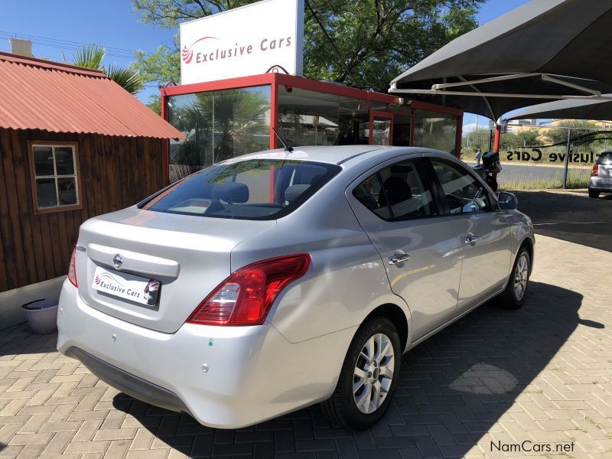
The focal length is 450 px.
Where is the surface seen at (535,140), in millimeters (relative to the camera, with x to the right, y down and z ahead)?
(19728, -7648, 38969)

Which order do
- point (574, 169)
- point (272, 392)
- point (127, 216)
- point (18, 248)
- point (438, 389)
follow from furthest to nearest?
point (574, 169) > point (18, 248) > point (438, 389) > point (127, 216) > point (272, 392)

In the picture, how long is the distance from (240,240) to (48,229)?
12.0 feet

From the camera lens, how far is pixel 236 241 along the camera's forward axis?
6.87 feet

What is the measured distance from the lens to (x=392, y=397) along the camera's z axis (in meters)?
2.99

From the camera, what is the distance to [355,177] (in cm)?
276

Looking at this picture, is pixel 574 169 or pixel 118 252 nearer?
pixel 118 252

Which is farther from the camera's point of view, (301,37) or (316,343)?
(301,37)

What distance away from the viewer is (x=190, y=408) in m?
2.08

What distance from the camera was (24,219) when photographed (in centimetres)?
456

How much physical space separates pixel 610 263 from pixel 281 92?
5951mm

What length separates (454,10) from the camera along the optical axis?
1683 cm

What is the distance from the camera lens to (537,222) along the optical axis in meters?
11.1

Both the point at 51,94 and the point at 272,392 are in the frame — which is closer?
the point at 272,392

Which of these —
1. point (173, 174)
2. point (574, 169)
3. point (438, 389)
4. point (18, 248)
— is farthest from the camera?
point (574, 169)

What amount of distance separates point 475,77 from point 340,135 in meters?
3.70

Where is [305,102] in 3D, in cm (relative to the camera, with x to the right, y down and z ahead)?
(-1, -242, 868)

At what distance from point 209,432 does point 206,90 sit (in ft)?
22.0

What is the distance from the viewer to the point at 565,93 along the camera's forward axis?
1116cm

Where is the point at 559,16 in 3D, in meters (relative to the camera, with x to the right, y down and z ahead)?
(3.30, -2.77, 5.91)

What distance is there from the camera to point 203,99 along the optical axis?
8352 millimetres

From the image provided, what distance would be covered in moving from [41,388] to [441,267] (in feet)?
9.80

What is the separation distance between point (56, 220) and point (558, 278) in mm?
6353
